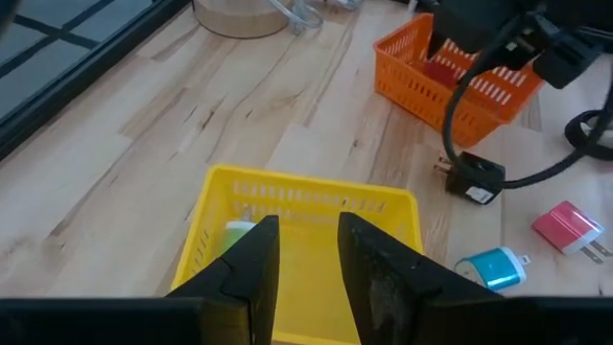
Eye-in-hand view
[request] How far is it, along the gripper's heading, from the fingertips to the yellow tray near (x=257, y=188)?
[reply] about 14.4 centimeters
[request] Lateral offset, tool tip to the yellow tray near (x=257, y=188)?
[reply] left 2.9 centimeters
